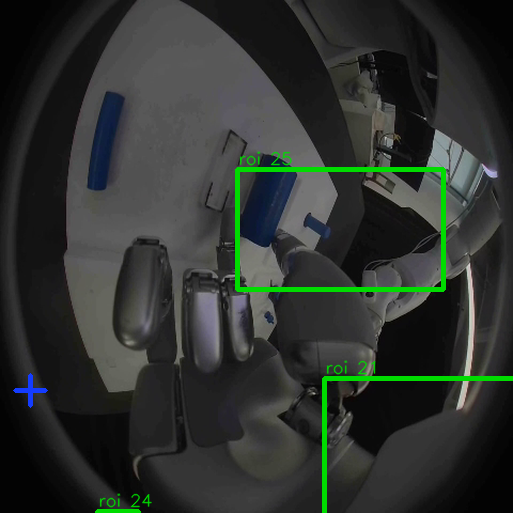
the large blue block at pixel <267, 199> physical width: 3.4 centimeters
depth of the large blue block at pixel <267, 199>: 11.9 centimeters
